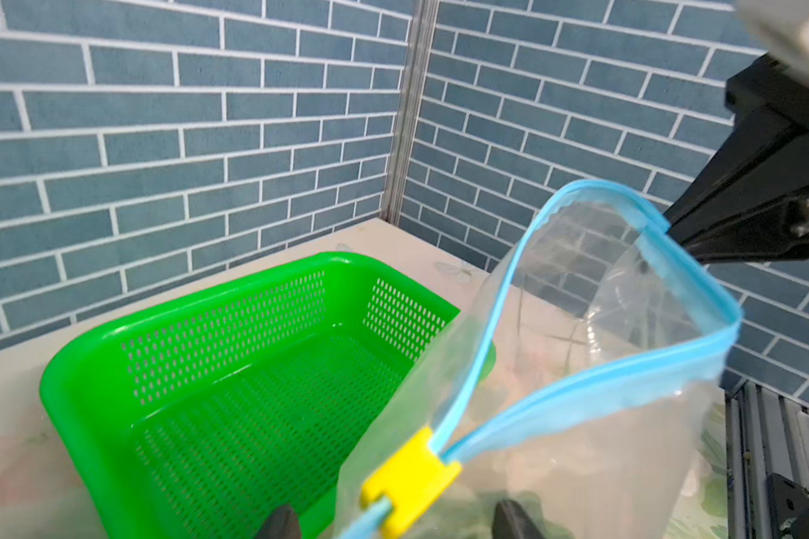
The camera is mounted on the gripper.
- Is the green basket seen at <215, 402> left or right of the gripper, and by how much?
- 187 mm left
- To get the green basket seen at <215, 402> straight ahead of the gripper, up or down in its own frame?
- down
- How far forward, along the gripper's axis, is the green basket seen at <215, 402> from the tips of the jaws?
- 264 mm
